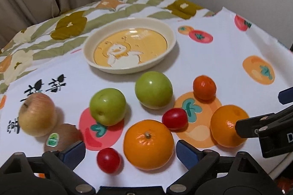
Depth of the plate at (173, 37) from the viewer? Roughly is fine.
29 cm
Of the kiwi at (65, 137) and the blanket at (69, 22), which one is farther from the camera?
The blanket
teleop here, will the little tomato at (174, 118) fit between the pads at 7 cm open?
Yes
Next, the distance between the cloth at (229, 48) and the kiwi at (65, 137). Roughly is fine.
37 cm
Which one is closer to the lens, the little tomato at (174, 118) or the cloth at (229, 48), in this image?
The little tomato
